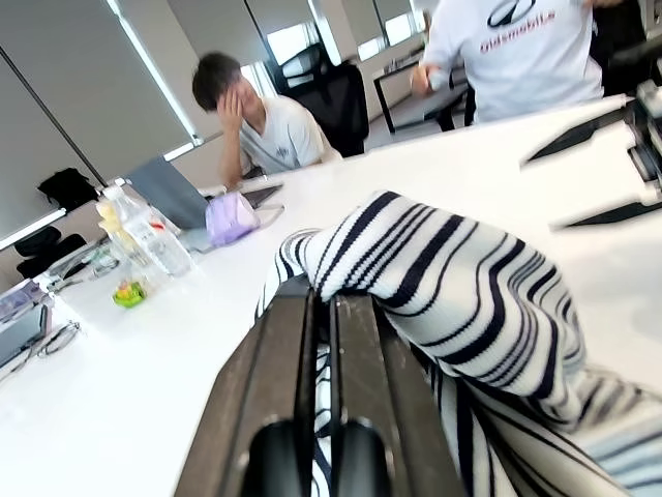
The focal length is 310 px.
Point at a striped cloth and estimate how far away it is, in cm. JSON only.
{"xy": [454, 291], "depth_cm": 8.5}
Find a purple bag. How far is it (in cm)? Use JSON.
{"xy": [230, 215], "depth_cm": 71.9}
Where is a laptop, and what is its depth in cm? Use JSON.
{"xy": [182, 191], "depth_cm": 83.1}
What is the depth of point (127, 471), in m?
0.298
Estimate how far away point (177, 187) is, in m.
0.834
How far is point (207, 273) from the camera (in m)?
0.631
